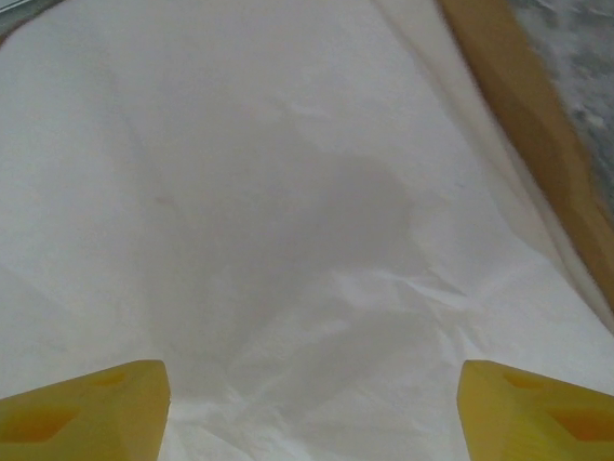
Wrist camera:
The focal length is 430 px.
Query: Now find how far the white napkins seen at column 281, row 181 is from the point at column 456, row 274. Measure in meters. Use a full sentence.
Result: A string stretched from the point at column 456, row 274 to the white napkins seen at column 281, row 181 would measure 0.057 m.
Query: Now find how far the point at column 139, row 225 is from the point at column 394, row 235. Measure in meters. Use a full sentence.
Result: A string stretched from the point at column 394, row 235 to the point at column 139, row 225 would measure 0.072 m.
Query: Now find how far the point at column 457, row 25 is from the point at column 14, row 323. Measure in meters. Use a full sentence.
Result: A string stretched from the point at column 14, row 323 to the point at column 457, row 25 would measure 0.147 m.
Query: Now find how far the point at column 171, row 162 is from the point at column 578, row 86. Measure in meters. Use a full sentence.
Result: A string stretched from the point at column 578, row 86 to the point at column 171, row 162 would measure 0.148 m.
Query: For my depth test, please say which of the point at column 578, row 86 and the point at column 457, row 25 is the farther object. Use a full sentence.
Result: Ranking the point at column 578, row 86 and the point at column 457, row 25 by depth, the farther comes out as the point at column 578, row 86.
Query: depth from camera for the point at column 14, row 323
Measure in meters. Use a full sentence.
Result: Along the camera's viewing axis, the point at column 14, row 323 is 0.119 m out.
